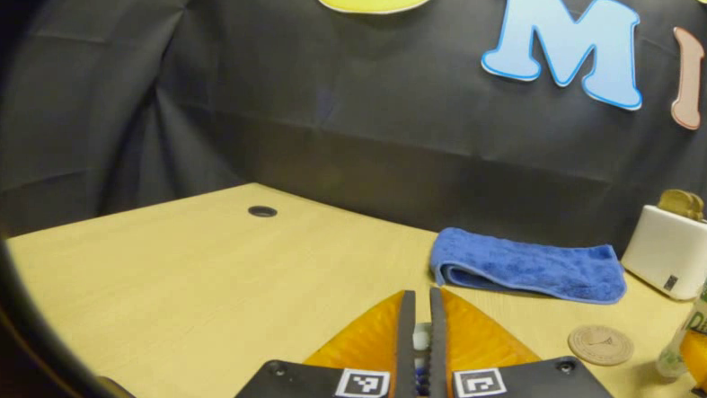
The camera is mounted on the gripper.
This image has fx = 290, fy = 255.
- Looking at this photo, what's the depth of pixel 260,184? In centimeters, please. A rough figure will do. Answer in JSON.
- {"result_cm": 82}
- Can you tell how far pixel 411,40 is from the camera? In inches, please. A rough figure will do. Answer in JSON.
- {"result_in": 22}
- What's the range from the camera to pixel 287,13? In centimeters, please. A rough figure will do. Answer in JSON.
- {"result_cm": 62}
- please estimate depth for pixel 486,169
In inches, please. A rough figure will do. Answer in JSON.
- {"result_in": 22}
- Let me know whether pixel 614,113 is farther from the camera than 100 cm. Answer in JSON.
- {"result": false}
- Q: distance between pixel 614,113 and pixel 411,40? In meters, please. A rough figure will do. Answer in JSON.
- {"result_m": 0.53}
